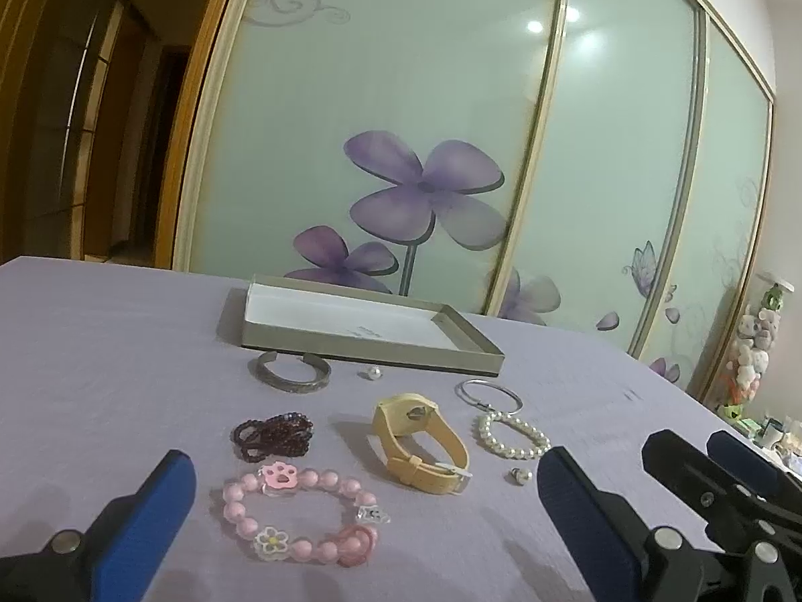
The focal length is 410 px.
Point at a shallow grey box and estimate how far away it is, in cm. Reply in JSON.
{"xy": [290, 315], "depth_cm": 50.1}
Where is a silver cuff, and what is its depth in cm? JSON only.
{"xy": [312, 360], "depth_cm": 39.2}
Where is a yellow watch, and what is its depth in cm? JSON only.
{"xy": [402, 415], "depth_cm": 29.8}
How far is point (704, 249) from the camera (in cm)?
131.2
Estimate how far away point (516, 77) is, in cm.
87.4
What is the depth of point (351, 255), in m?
0.97
